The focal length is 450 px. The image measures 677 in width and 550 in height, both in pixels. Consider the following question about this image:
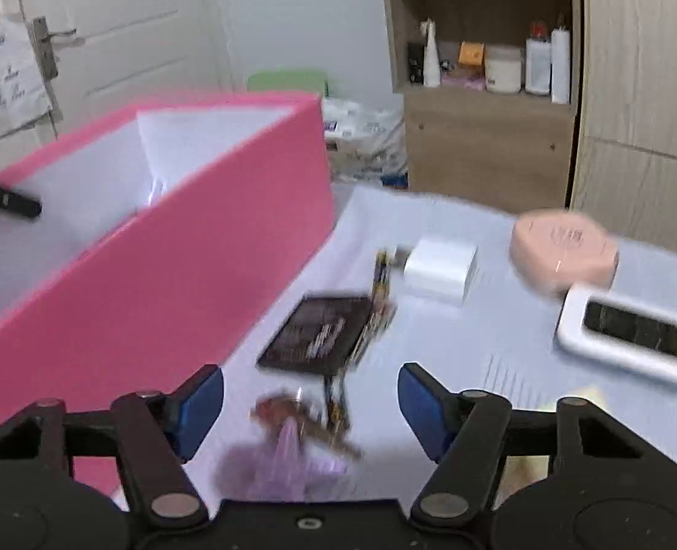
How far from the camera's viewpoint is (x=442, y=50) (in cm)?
114.3

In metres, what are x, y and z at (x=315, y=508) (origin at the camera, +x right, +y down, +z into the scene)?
(-0.003, 0.033, 0.058)

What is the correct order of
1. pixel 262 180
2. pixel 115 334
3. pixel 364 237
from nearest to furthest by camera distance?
pixel 115 334 → pixel 262 180 → pixel 364 237

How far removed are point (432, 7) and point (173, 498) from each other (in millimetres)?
1402

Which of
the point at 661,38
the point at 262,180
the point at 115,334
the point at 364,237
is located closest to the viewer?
the point at 115,334

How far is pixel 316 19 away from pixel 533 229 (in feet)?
4.679

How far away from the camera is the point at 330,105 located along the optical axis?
1407mm

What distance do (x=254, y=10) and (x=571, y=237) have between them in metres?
1.616

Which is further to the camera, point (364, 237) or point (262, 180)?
point (364, 237)

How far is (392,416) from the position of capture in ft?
0.702

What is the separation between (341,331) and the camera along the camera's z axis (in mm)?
246

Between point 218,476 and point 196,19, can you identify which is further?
point 196,19

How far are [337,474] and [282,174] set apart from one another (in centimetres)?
17.3

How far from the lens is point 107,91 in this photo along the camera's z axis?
1232 millimetres

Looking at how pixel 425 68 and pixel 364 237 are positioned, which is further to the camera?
pixel 425 68

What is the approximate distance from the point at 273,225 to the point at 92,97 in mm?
1284

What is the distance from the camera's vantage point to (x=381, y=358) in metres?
0.246

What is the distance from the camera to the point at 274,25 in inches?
58.94

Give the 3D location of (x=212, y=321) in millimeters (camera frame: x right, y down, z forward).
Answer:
(-66, 25, 233)

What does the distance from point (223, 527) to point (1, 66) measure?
1.367 m

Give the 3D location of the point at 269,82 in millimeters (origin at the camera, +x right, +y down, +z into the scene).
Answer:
(-258, -744, 1635)

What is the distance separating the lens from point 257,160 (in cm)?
24.1

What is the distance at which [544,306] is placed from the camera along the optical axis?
26.7 cm
